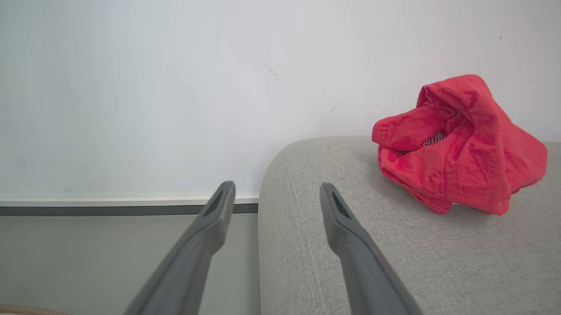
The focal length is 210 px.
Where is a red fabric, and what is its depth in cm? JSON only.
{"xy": [472, 169], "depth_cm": 17.8}
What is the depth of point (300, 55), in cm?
44.6
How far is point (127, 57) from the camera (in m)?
0.42
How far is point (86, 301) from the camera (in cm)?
44.1
